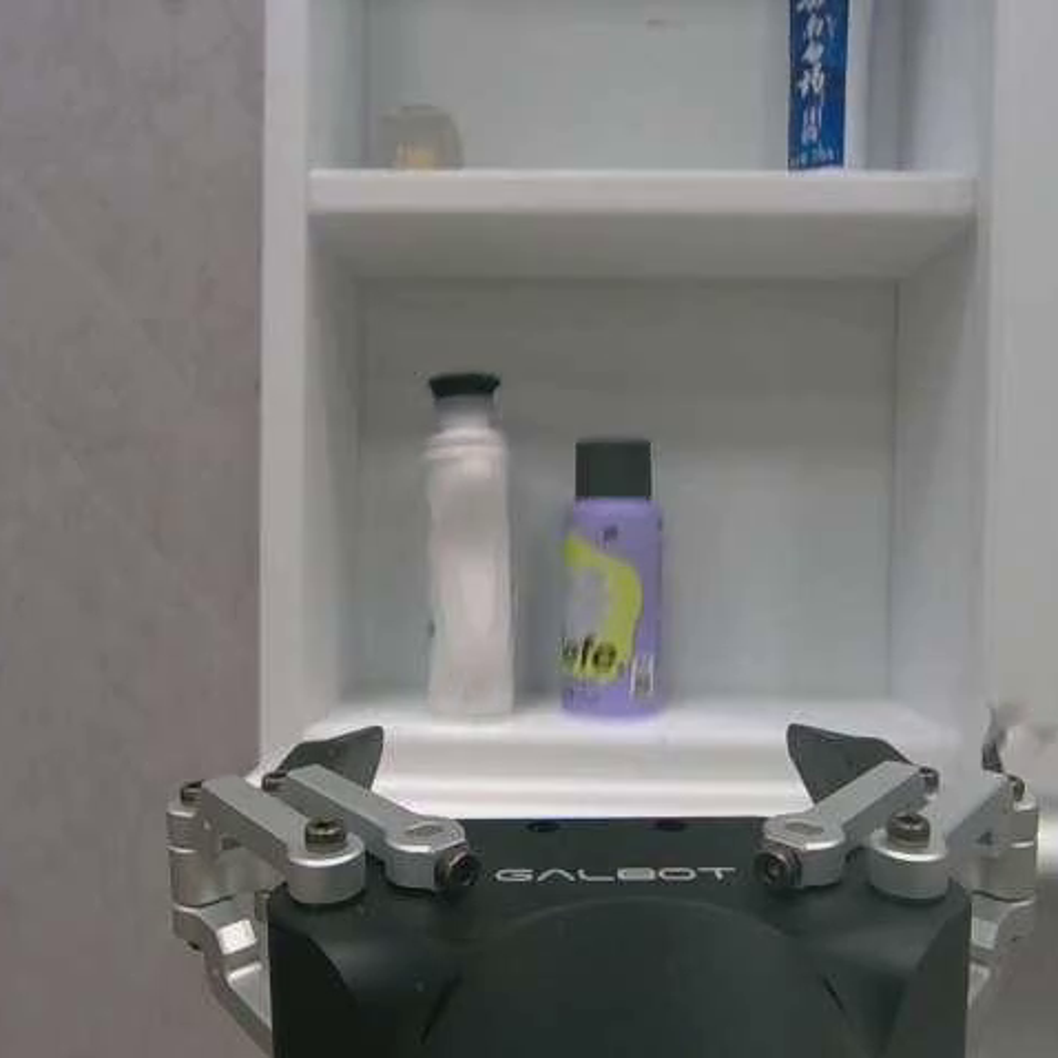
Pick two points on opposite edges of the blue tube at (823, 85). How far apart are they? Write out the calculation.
True size ≈ 2.5 cm
Endpoints: (791, 85), (846, 85)
Size in the image = 846 - 791 = 55 px
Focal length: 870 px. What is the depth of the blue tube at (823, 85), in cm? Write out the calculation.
Depth = focal length * true size / size in the image = 870 * 2.5 / 55 = 39.5 cm
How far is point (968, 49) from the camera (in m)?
0.34
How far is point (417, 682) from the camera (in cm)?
43.4
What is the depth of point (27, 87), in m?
0.44
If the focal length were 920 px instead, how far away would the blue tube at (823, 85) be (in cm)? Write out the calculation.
Depth = focal length * true size / size in the image = 920 * 2.5 / 55 = 41.8 cm
